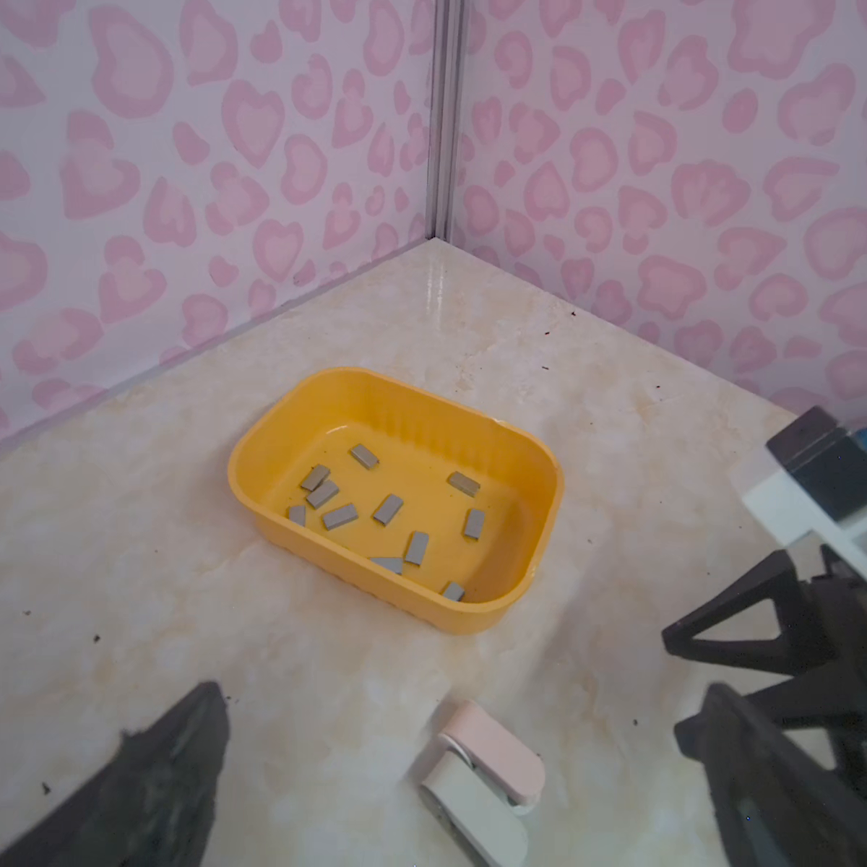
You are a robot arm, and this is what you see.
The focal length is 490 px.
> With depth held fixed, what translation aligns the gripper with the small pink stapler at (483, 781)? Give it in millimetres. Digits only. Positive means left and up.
(-17, -206)
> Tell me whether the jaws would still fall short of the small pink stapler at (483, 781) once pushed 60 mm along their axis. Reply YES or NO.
YES
